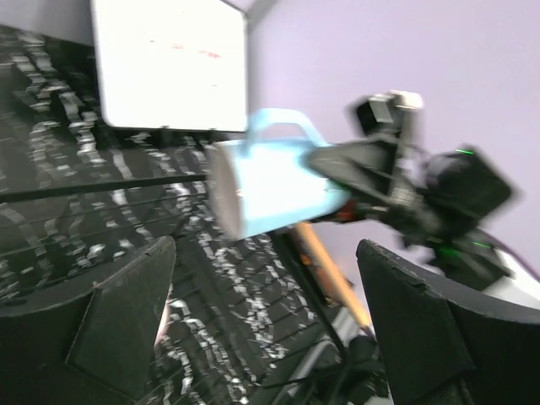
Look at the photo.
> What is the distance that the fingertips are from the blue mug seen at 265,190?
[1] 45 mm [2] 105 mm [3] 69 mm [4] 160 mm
[2]
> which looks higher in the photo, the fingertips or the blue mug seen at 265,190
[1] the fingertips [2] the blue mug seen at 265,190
[2]
